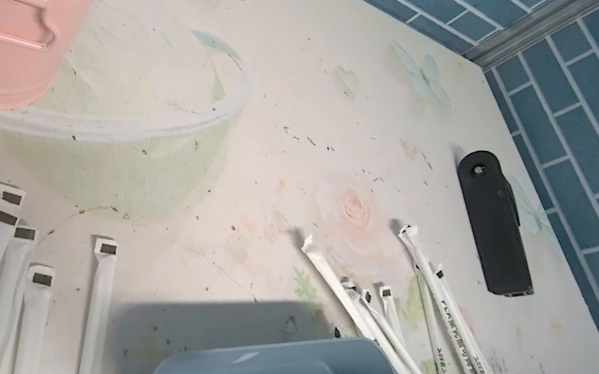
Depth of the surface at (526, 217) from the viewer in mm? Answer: About 744 millimetres.
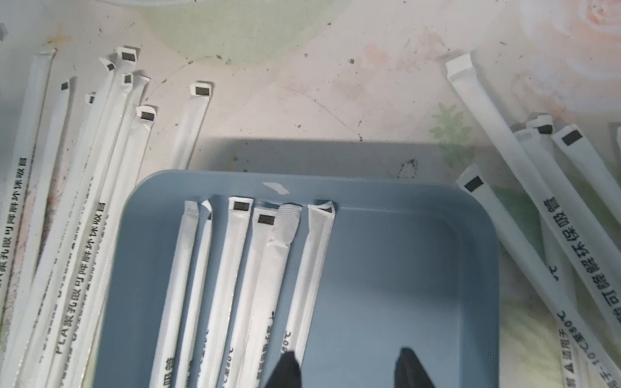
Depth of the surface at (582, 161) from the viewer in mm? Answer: About 162 millimetres.
